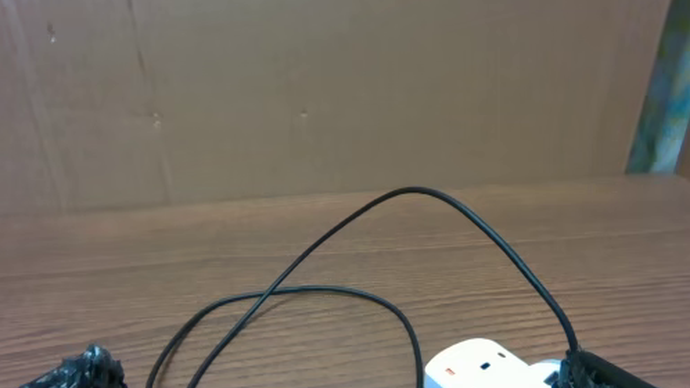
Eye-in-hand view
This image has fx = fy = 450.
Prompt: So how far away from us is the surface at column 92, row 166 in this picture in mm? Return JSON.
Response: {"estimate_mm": 603}

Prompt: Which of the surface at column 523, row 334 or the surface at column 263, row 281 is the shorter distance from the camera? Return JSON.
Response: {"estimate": "surface at column 523, row 334"}

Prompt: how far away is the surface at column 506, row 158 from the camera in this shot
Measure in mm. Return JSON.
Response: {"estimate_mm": 653}

